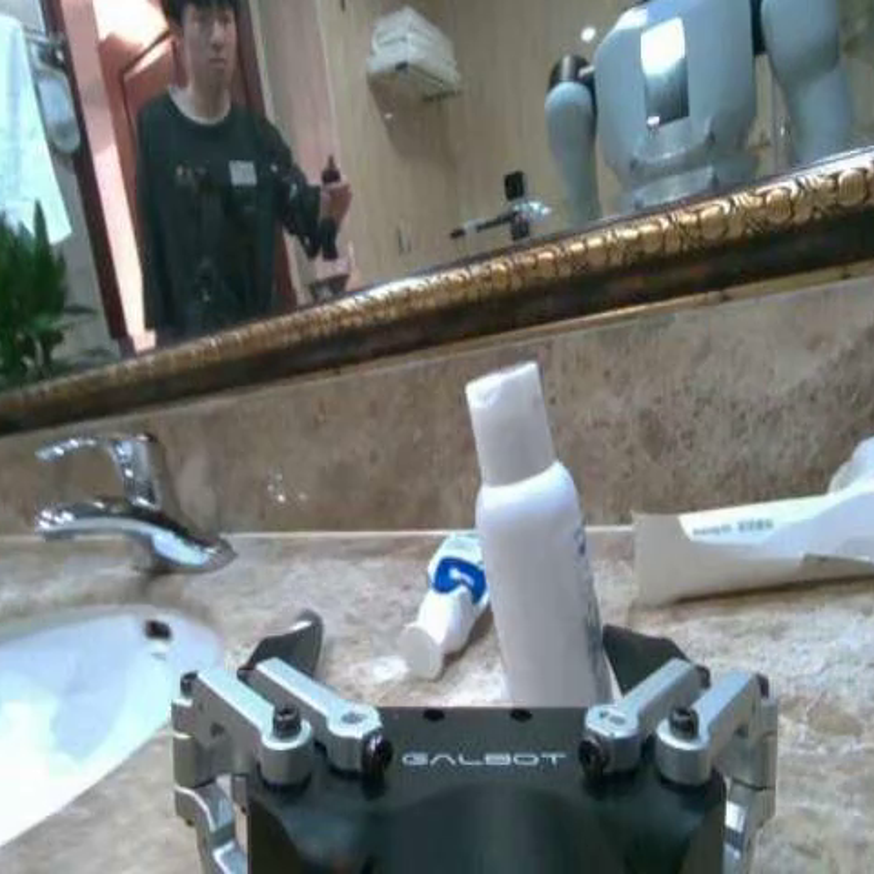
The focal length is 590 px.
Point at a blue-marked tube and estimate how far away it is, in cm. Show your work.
Location: (447, 603)
Endpoints: (423, 596), (479, 619)
Size in pixels = sqrt((479 - 423)^2 + (619 - 596)^2) = 61 px
Physical size: about 3.7 cm
Depth = focal length * physical size / size in pixels = 590 * 3.7 / 61 = 35.8 cm
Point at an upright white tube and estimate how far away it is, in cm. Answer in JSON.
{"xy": [525, 539], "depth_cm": 19.6}
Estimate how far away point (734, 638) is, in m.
0.322
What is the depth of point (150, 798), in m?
0.314
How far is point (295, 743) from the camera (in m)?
0.121
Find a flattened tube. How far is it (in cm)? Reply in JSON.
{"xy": [782, 528], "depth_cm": 33.6}
